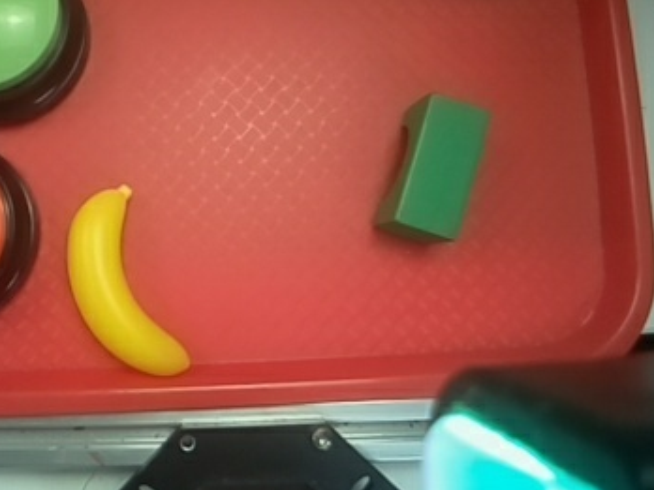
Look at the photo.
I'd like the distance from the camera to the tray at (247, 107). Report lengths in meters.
0.295

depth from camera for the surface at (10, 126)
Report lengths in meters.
0.269

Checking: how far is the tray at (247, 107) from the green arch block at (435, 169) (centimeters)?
9.1

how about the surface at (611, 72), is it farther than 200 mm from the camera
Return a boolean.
true

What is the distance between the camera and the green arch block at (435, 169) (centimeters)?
29.1

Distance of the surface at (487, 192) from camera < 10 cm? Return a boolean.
false

